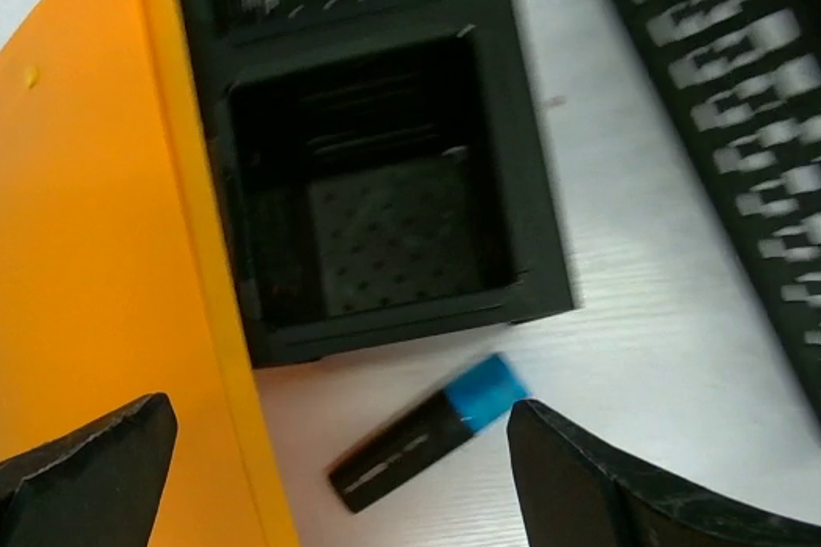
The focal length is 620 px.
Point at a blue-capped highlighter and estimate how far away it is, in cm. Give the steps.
Pixel: (426, 453)
Opposite edges: (338, 496), (513, 372)
Size in pixels = sqrt((513 - 338)^2 + (496 - 372)^2) = 214 px
True size ≈ 10.3 cm
Depth = focal length * true size / size in pixels = 620 * 10.3 / 214 = 29.8 cm
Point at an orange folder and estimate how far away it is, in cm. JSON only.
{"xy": [74, 318], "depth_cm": 22.8}
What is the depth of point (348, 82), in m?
0.197
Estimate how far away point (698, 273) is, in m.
0.288
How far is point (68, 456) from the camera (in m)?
0.101
